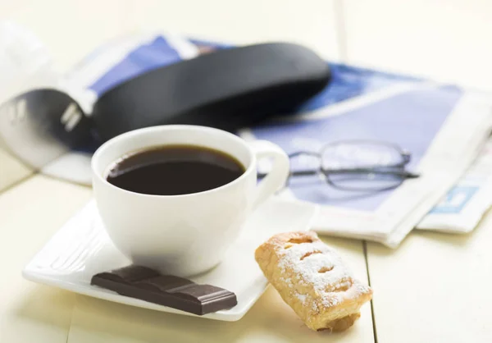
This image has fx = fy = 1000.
Prompt: Is pixel [123, 93] in front of the white square saucer seen at [101, 254], as seen from the camera?
Response: no

Prompt: What's the distance from my viewpoint to the dark chocolate piece seen at [166, 290] (centimeters)?
Response: Maybe 47.0cm.

Prompt: What's the straight distance from the white coffee cup seen at [189, 214] over to the black eyeglass case seen at [214, 90] (centimeters)?
Response: I'd say 21.4cm.

Prompt: How far from the puff pastry seen at [312, 280] is pixel [123, 93] (centimeters)?
Response: Around 24.4cm, point to point.

Prompt: the depth at the puff pastry seen at [312, 280] (centimeters)?
Response: It's about 46.7cm away.

